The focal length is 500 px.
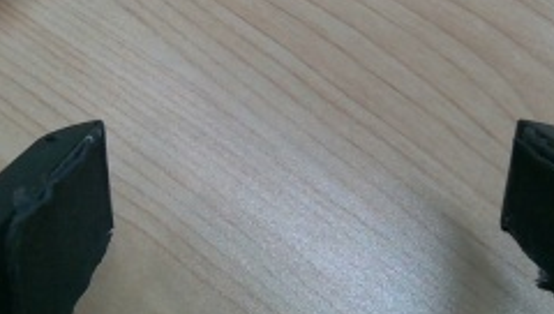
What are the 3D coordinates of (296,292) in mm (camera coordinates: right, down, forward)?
(4, 29, 111)

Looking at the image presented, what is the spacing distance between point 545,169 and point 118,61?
4.27 inches

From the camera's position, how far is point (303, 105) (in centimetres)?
13.2

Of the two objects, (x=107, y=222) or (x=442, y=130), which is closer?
(x=107, y=222)

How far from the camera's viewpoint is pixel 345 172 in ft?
0.406

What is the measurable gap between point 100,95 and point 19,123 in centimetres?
2.2

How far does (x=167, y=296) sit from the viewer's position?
0.363 feet

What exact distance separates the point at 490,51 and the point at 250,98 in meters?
0.069

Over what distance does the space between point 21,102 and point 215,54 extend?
54 mm

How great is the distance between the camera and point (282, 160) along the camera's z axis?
12.5 centimetres

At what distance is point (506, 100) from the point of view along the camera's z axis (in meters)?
0.133

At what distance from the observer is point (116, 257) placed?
11.4 centimetres

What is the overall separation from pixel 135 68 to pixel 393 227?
0.080m

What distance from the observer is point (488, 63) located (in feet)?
0.453

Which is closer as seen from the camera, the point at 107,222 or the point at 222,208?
the point at 107,222

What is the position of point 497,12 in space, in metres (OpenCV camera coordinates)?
(0.065, -0.043, 0.146)

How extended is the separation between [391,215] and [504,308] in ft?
0.097

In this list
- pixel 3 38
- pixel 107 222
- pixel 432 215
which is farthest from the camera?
pixel 3 38

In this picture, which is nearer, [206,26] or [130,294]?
[130,294]

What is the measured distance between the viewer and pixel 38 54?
0.140 m

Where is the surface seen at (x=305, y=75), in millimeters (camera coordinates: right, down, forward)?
(8, -23, 136)

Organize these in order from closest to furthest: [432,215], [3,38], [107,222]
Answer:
[107,222] < [432,215] < [3,38]

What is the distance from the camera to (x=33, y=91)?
0.134 m
